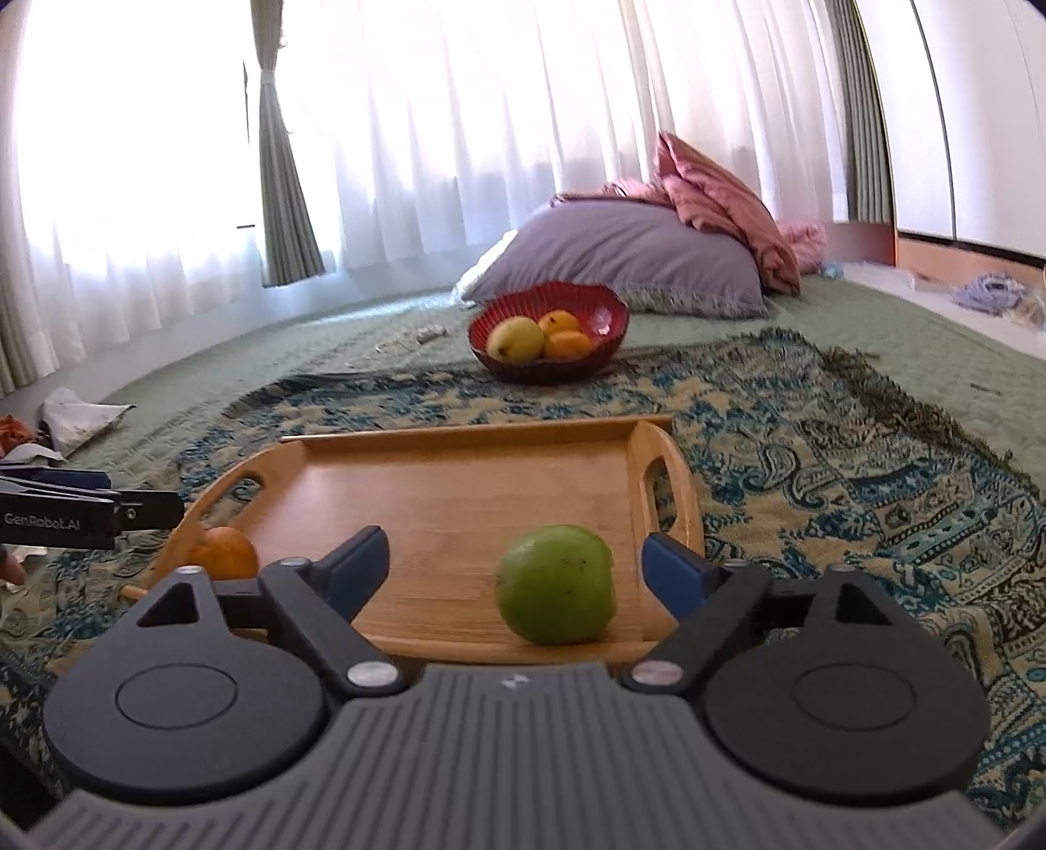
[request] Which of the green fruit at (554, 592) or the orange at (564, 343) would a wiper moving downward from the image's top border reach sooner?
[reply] The orange
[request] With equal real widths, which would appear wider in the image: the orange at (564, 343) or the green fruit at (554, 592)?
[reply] The green fruit
